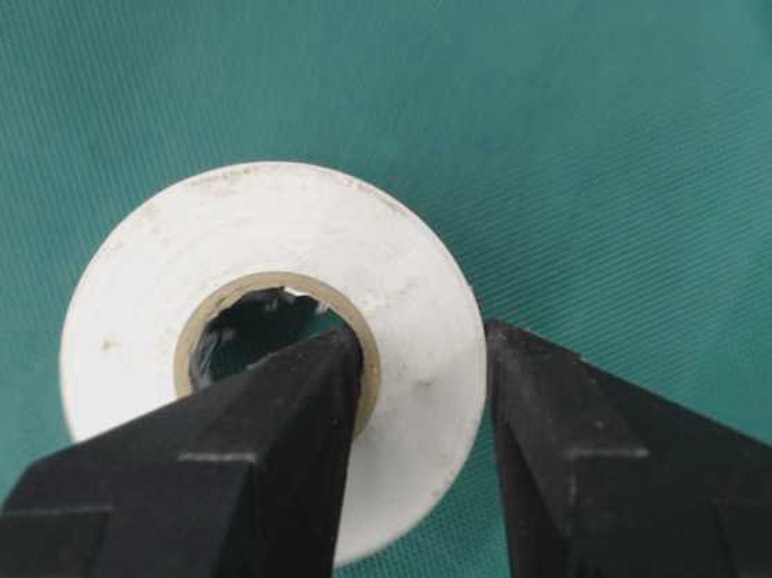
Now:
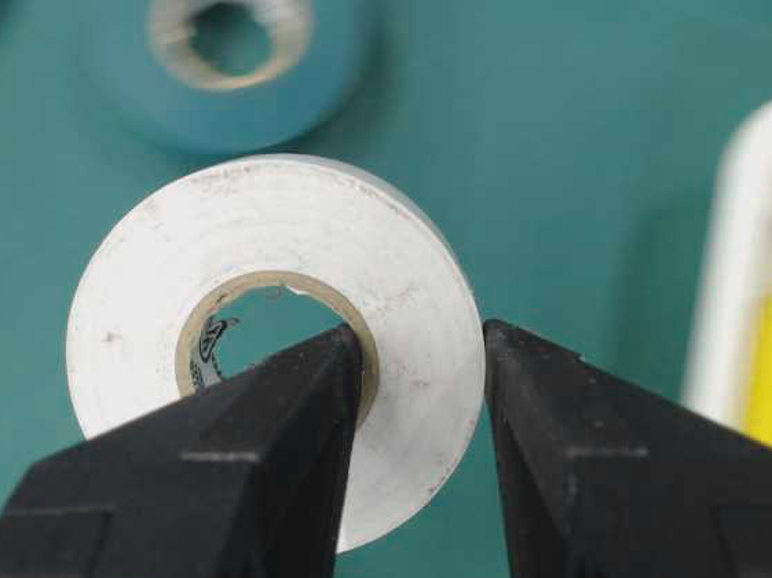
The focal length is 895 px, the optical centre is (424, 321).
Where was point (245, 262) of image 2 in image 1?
moved
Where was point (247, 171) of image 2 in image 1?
moved
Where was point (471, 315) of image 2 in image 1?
moved
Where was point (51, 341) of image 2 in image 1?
[679, 235]
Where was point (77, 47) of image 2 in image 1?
out of view
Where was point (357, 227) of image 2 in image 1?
moved
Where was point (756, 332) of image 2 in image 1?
out of view
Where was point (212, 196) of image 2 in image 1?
moved
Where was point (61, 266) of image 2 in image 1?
[709, 149]
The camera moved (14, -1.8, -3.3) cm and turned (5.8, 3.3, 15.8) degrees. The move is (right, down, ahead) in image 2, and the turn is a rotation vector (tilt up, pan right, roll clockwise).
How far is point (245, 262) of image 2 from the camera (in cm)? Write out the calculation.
In image 1: it moved, so can't triangulate
Depth ≈ 15.4 cm
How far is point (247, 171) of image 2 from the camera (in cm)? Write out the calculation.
In image 1: it moved, so can't triangulate
Depth ≈ 15.0 cm
